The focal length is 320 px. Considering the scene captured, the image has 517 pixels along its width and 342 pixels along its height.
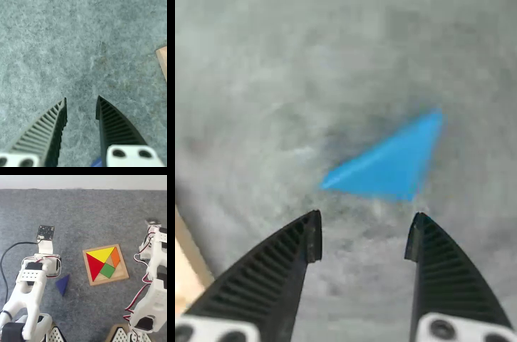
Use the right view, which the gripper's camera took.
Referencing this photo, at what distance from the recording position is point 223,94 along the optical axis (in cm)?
11.7

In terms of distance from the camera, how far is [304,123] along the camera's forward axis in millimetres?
121

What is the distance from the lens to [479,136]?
123mm

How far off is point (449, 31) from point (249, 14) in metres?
0.066

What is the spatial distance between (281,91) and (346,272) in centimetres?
8.7

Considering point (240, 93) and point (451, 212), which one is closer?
point (240, 93)

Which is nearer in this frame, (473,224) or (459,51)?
(459,51)

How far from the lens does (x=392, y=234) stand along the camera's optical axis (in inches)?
5.57

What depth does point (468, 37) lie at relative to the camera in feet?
0.356

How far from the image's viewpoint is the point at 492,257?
0.480 feet

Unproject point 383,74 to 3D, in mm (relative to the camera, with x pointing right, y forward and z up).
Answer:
(13, 114, 34)

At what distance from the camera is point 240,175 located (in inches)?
5.15

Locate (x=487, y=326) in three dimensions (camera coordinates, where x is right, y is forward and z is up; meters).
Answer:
(0.032, 0.075, -0.035)

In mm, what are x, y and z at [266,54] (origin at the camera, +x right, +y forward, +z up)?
(-28, 111, 40)

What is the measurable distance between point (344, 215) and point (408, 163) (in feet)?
0.131

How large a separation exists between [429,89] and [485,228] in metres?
0.065

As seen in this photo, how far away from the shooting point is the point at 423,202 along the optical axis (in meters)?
0.135

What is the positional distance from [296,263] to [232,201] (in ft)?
0.165

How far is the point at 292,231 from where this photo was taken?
0.369 feet

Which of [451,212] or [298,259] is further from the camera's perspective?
[451,212]

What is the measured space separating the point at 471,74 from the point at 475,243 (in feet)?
0.237
